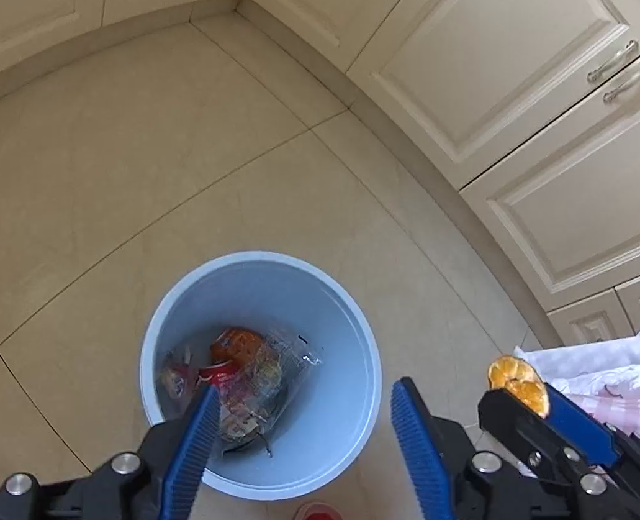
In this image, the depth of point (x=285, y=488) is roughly 12 inches.
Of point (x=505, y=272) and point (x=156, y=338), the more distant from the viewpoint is point (x=505, y=272).
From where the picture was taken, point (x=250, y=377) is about 20 inches away.
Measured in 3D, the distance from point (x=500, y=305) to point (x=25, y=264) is 42 inches.
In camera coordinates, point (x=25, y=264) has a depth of 19 inches.
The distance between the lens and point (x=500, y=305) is 37 inches.
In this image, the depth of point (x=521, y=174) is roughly 29 inches.
